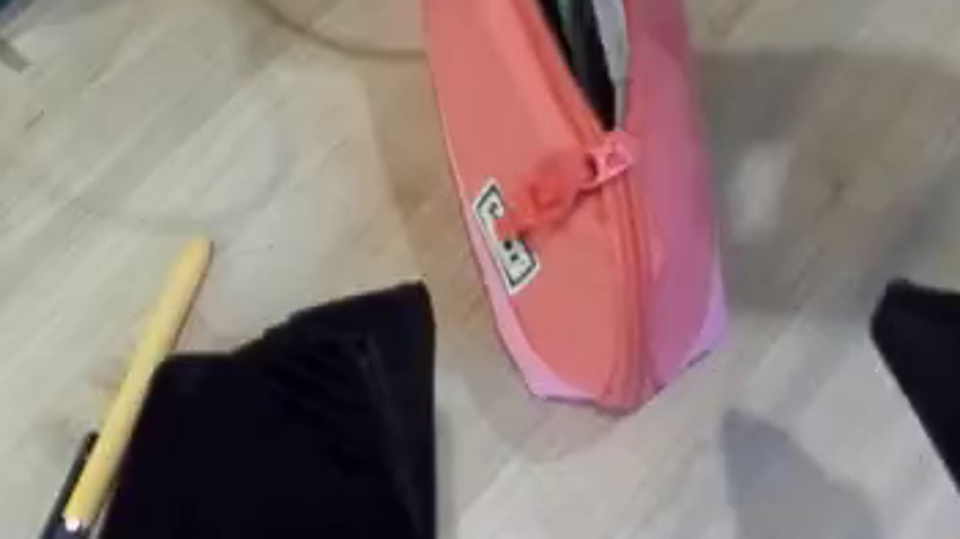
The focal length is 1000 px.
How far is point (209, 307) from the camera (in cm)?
38.0
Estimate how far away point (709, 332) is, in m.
0.35
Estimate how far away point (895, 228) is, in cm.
38.3
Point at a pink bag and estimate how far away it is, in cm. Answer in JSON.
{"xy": [586, 190], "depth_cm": 29.2}
